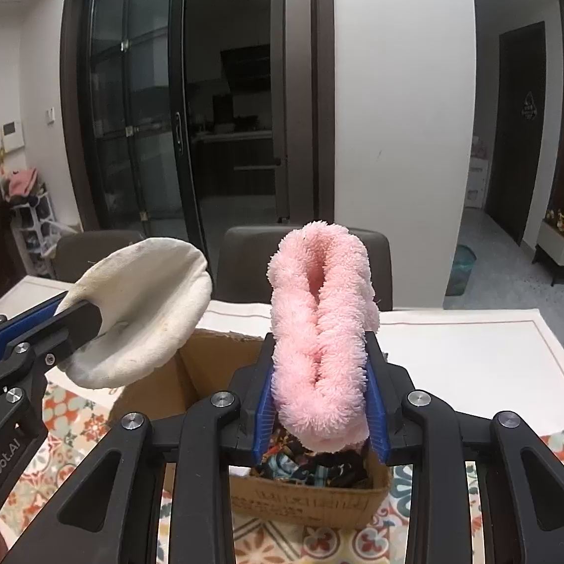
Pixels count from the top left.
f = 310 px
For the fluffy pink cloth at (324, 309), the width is 1.2 inches.
